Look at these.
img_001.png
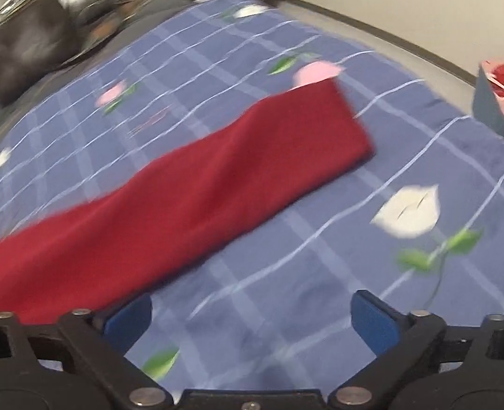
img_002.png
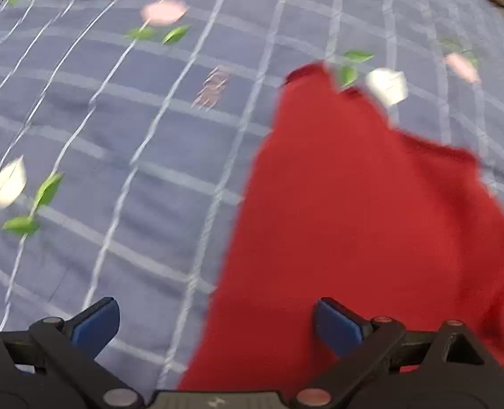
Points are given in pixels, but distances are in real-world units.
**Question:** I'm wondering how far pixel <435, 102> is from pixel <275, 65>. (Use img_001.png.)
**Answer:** Straight line: 17.4 cm.

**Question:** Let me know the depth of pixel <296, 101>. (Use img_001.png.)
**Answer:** The camera is 29.8 cm from pixel <296, 101>.

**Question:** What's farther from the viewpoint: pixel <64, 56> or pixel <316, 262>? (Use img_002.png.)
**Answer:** Pixel <64, 56> is further away.

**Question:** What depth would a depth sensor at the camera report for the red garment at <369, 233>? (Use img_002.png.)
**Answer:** Depth: 21.7 cm.

